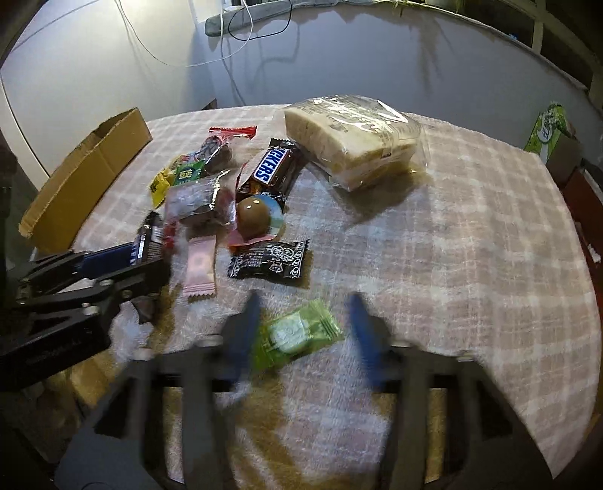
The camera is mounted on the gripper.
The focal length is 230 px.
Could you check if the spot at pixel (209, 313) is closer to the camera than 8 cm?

No

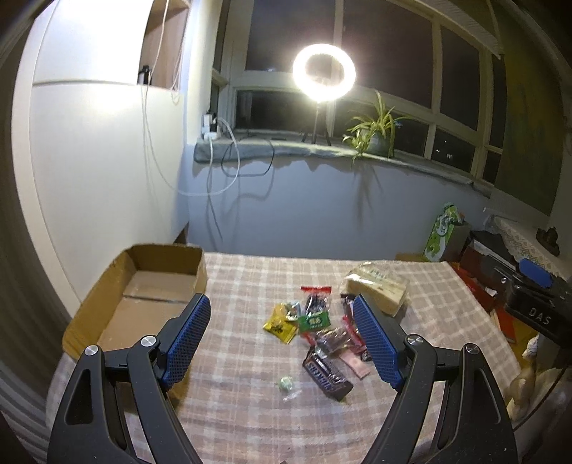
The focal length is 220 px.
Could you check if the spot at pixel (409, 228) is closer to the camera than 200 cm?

Yes

